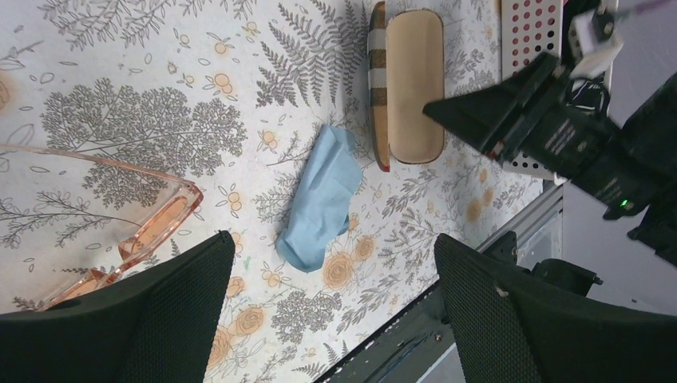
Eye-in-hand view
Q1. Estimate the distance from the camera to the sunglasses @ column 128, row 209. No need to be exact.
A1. approximately 246 mm

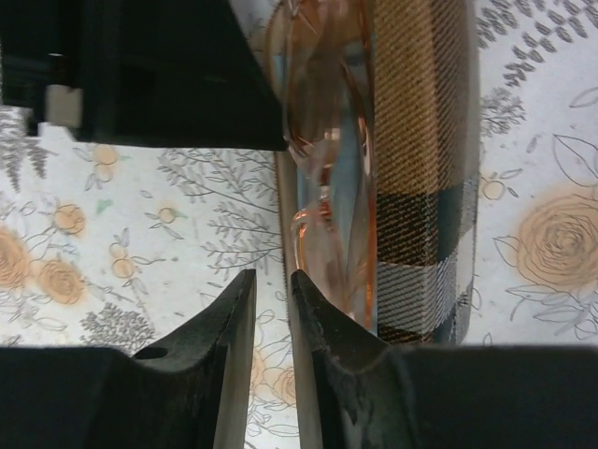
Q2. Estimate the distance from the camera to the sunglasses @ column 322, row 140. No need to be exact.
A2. approximately 171 mm

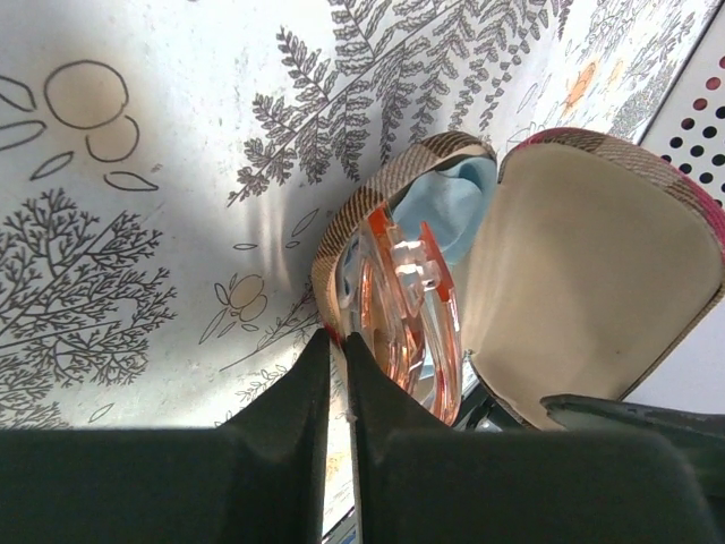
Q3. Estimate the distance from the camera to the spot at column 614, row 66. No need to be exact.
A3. approximately 240 mm

